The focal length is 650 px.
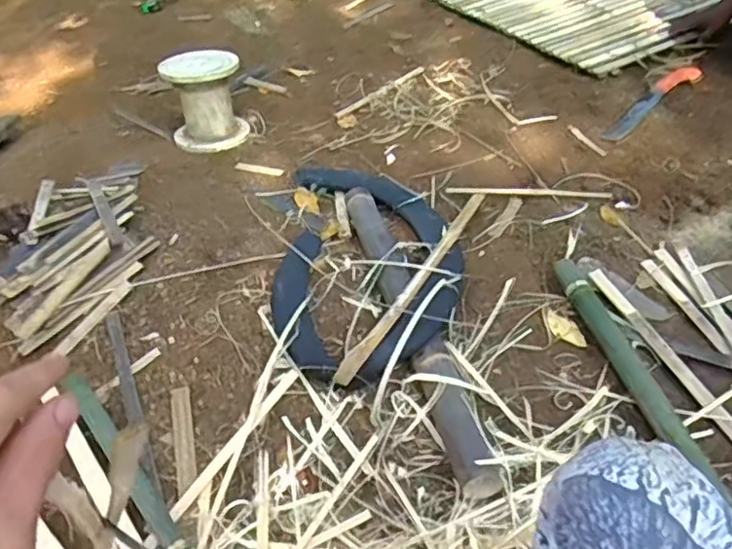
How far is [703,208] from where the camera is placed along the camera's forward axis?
1.353 metres

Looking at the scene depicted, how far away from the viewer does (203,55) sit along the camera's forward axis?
5.349 feet

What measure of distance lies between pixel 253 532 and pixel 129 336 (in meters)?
0.420

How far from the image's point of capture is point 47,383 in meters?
0.256

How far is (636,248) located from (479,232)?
302 mm

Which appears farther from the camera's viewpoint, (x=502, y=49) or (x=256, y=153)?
(x=502, y=49)

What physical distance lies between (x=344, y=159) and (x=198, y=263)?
0.546 metres

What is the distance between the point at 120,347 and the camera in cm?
109.1

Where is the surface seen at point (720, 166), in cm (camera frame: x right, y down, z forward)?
(78.9, -23.9, 144.3)

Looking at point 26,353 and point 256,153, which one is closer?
point 26,353

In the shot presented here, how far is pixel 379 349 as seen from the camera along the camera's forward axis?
1.010 m

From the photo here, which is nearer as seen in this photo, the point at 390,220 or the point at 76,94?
the point at 390,220

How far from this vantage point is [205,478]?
94.6 cm

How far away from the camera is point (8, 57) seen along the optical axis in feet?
8.177

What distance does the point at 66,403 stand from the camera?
0.262 meters

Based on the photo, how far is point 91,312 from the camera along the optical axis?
1.132m

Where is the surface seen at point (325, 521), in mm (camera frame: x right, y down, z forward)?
(-55, 335, 881)

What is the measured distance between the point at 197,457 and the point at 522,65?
4.868 feet

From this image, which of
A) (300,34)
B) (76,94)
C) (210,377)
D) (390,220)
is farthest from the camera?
(300,34)

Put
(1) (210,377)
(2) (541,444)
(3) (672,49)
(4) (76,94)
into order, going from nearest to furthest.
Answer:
(2) (541,444), (1) (210,377), (3) (672,49), (4) (76,94)

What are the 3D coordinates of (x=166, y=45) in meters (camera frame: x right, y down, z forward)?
(-0.741, -0.853, 2.414)

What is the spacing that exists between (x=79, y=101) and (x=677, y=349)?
1.831 metres

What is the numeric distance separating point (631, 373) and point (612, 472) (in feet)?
2.165
